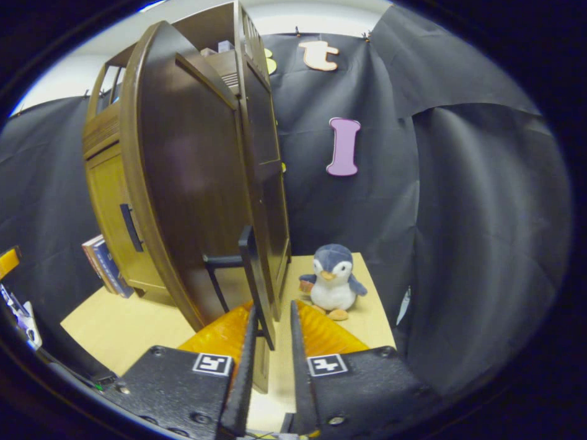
| the plush penguin @ <333, 279> depth from viewpoint | 45.4 cm. |
| range delta pixel <420, 157> minus pixel <181, 262> | 56.4 cm. |
| closer: pixel <137, 291> or pixel <388, 283> | Pixel <137, 291>. |
| deeper of pixel <181, 316> and pixel <264, 105> | Pixel <181, 316>. |
| camera-to-pixel <336, 265> distance | 43.7 cm. |
